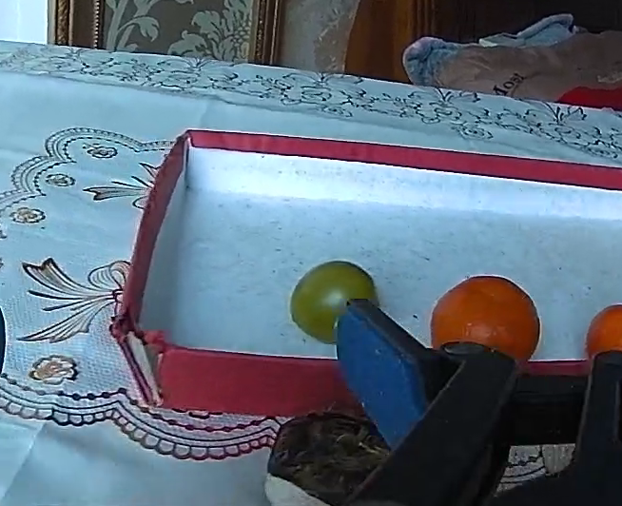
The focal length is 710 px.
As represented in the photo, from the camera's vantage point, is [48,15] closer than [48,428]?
No

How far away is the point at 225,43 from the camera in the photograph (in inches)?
43.15

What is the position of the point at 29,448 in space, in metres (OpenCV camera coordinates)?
(-0.086, 0.065, 0.208)

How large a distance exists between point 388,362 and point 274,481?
0.096 metres

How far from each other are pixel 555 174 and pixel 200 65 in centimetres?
37.5

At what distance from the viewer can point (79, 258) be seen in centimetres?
31.8

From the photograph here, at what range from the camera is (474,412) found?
0.290ft

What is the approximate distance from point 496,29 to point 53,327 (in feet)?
4.697

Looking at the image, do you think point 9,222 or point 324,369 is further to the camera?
point 9,222

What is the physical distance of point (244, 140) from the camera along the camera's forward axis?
1.284 ft

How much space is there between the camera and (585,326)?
0.326 m

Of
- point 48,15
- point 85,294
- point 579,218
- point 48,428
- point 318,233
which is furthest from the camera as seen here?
point 48,15

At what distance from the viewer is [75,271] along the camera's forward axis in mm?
309

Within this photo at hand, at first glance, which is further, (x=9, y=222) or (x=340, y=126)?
(x=340, y=126)

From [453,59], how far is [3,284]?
107.3 cm

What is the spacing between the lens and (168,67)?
0.647 m

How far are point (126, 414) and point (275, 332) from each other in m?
0.076

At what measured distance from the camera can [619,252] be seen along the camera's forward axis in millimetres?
400

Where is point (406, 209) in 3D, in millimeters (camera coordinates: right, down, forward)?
(56, -24, 413)

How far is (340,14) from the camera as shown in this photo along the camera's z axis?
132.3 centimetres

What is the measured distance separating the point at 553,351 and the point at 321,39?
1.108 meters

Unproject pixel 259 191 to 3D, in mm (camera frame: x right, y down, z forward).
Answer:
(-29, -35, 401)

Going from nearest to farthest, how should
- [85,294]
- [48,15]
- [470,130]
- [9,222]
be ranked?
[85,294]
[9,222]
[470,130]
[48,15]
